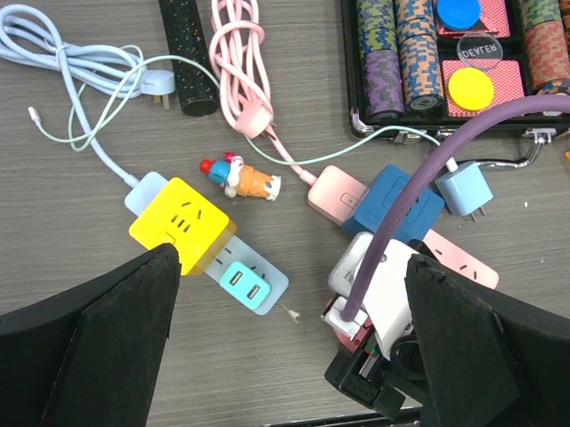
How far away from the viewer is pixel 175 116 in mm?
417

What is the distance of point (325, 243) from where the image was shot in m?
0.394

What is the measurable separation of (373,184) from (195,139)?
0.658ft

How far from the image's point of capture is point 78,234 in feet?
1.282

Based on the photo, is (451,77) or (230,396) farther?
(451,77)

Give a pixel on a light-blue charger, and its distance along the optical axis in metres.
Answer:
(464, 189), 0.376 metres

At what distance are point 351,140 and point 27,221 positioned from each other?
13.46 inches

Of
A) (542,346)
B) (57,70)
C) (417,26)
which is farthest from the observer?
(57,70)

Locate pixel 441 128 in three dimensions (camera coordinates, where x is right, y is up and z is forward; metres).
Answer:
(0.158, 0.086, 0.382)

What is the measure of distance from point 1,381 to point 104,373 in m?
0.034

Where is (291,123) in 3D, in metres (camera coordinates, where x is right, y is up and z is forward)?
(0.008, 0.098, 0.418)

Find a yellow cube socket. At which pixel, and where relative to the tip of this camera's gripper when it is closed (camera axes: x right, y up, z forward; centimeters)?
[183,223], offset (-8.3, 1.1, 15.8)

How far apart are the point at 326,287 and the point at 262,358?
0.093 metres

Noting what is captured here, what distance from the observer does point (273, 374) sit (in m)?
0.369

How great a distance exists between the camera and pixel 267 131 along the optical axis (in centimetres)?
39.2

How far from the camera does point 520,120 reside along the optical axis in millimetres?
382

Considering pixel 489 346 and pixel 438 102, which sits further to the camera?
pixel 438 102

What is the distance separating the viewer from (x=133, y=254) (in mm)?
388

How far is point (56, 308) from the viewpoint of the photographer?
0.088 meters
